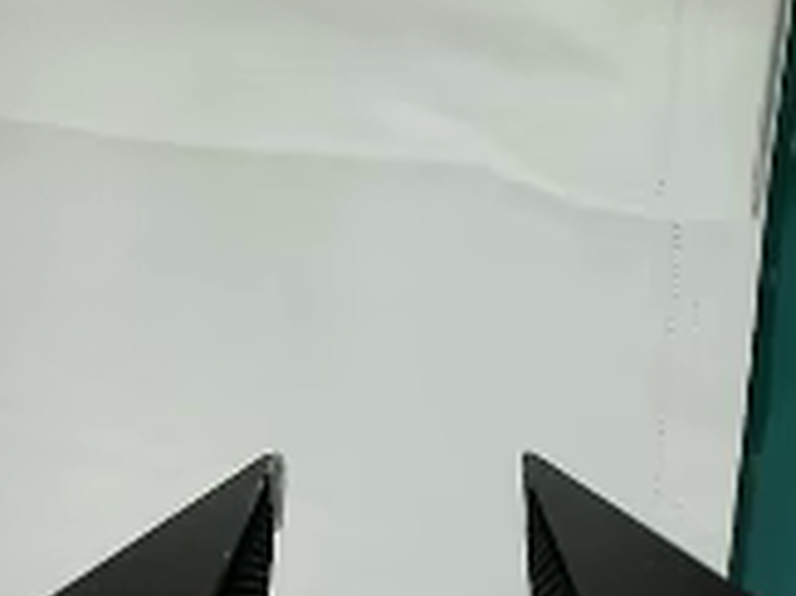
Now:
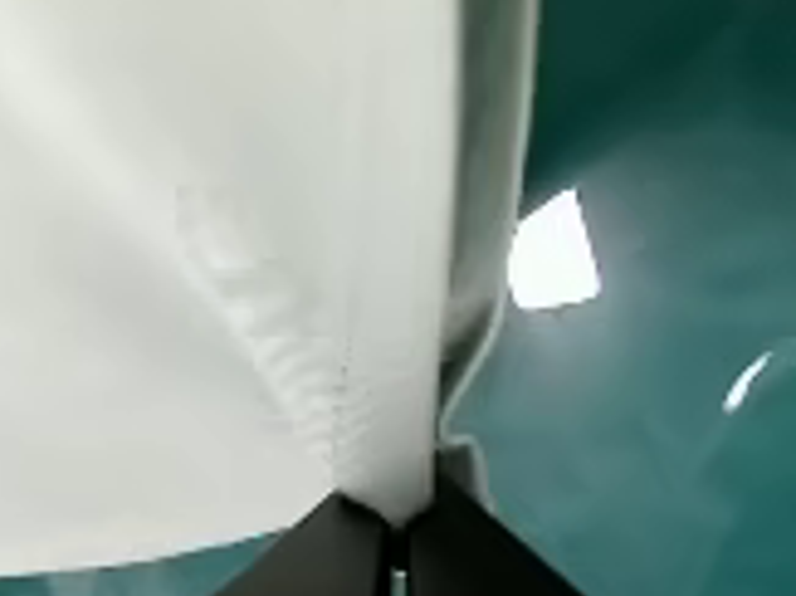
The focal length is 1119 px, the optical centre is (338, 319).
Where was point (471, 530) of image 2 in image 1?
on the gripper
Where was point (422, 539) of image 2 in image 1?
on the gripper
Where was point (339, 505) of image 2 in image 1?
on the gripper
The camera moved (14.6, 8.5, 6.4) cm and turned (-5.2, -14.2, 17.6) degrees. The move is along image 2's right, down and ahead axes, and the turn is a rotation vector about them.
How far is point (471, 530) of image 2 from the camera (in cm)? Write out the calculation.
Same point in image 1: it moves with the camera, so can't triangulate
Estimated depth ≈ 13.5 cm
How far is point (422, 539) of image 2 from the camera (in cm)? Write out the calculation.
Same point in image 1: it moves with the camera, so can't triangulate
Estimated depth ≈ 13.5 cm
